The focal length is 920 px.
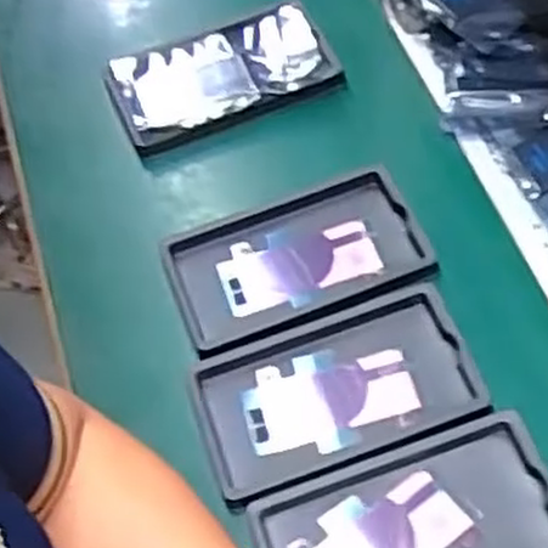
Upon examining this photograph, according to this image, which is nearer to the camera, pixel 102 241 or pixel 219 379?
pixel 219 379

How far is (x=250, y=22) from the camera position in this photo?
2.301 ft

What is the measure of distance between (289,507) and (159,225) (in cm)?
22.0

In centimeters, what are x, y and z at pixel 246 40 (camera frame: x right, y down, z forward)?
(-2.0, -17.3, 70.0)

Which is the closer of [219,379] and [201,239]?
[219,379]

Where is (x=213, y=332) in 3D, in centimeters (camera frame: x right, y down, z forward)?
(-3.7, 3.6, 56.8)

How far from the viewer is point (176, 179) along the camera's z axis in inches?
25.46

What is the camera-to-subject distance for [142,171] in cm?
64.9

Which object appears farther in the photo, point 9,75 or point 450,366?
point 9,75

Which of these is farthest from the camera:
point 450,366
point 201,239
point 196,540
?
point 201,239

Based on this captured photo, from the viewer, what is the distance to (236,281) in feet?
1.915

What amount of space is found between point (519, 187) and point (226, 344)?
228 mm

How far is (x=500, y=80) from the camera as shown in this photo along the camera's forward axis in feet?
2.108

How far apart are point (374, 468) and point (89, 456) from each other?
15.6 centimetres

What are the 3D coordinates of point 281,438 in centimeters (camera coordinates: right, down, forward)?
(0.4, 9.4, 52.3)

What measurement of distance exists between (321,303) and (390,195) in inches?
3.62

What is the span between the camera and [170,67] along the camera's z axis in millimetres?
701

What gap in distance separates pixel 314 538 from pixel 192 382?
0.390 ft

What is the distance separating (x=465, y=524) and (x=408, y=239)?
18.7cm

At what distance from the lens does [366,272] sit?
58.6cm

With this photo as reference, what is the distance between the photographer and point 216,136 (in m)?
0.661

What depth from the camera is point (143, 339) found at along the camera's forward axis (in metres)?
0.601

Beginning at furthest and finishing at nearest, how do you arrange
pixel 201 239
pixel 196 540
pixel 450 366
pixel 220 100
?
pixel 220 100
pixel 201 239
pixel 450 366
pixel 196 540
